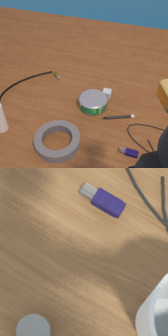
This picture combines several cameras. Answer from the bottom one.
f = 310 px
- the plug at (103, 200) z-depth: 30.6 cm
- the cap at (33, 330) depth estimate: 27.3 cm
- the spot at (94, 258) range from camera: 30.5 cm
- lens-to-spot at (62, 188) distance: 32.2 cm
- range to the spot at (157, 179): 32.8 cm
